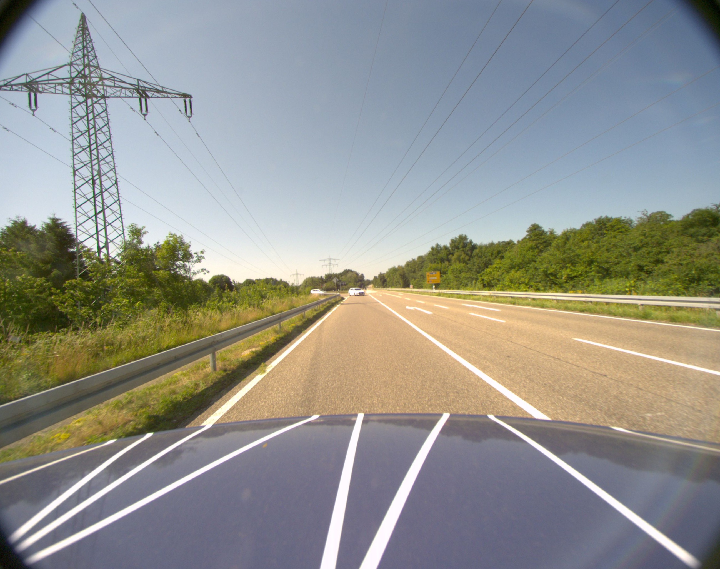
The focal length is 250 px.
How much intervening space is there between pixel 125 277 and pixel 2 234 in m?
32.8

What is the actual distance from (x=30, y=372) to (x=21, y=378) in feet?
2.25

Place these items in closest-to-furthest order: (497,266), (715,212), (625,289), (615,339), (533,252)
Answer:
(615,339) < (625,289) < (497,266) < (533,252) < (715,212)

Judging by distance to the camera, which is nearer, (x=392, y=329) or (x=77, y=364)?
(x=77, y=364)

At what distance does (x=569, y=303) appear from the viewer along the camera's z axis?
488 inches

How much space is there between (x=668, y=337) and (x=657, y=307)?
2.75 m

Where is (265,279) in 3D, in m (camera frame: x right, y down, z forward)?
(-16.02, -1.35, 42.33)

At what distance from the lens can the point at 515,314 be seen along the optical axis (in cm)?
1267

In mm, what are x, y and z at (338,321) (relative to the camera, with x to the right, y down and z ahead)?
(-1135, 1669, 12286)

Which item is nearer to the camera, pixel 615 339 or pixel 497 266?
pixel 615 339

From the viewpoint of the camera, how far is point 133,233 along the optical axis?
1702 centimetres

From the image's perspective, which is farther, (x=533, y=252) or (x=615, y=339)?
(x=533, y=252)

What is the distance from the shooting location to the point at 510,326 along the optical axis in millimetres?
9391

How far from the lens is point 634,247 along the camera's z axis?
36477 mm

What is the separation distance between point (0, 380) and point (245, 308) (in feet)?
40.6

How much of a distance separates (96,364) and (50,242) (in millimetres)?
34224

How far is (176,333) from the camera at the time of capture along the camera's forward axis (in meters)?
9.14

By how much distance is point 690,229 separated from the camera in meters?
55.4

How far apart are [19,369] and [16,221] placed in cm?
5172

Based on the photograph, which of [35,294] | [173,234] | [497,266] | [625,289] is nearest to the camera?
[35,294]

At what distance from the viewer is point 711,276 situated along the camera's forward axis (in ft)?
66.3

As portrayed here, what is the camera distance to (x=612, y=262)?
3974cm

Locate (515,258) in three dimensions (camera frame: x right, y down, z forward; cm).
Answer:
(2329, -433, 3819)
